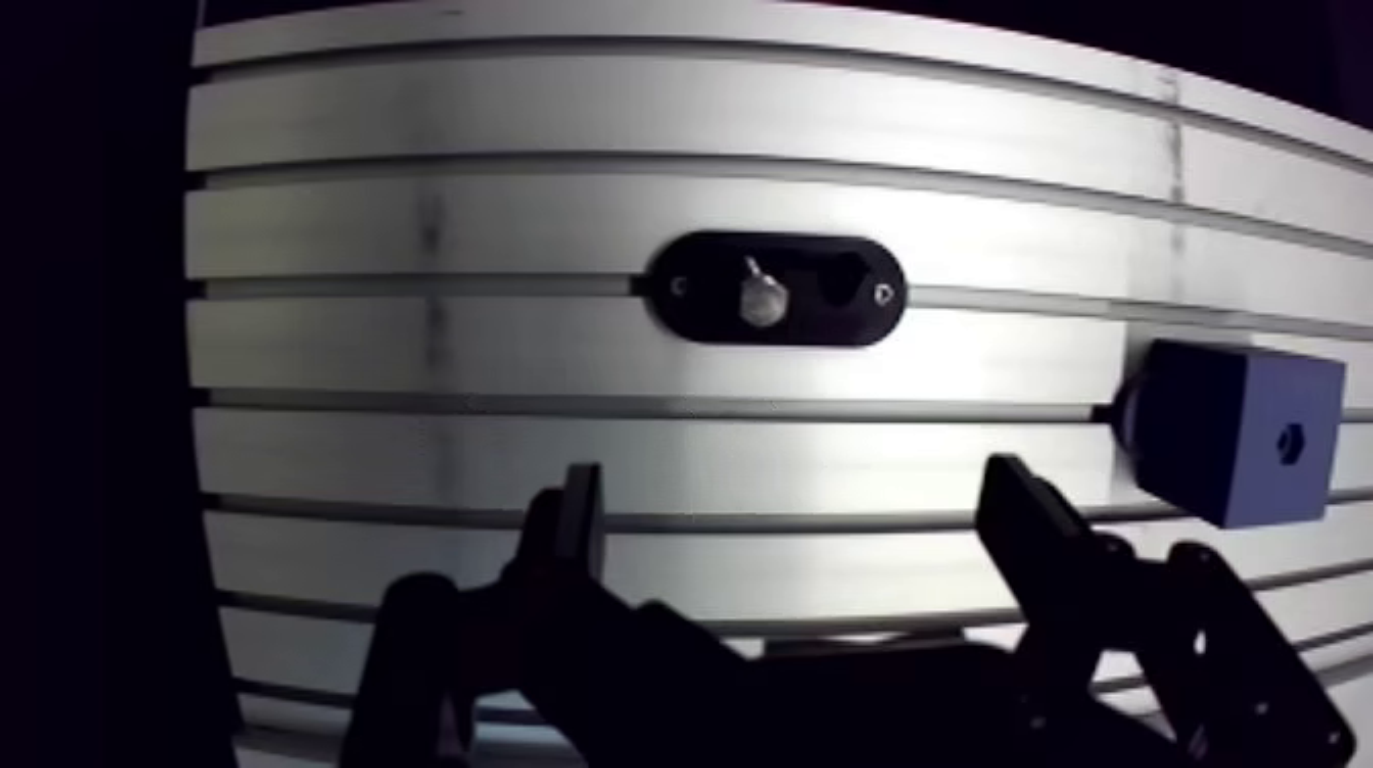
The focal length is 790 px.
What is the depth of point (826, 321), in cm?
30.6
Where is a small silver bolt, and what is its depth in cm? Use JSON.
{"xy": [761, 299], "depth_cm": 26.4}
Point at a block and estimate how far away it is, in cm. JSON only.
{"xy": [1237, 434], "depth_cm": 26.0}
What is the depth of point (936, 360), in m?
0.322
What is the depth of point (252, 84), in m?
0.296
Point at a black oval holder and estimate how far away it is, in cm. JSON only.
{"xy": [818, 327], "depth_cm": 30.7}
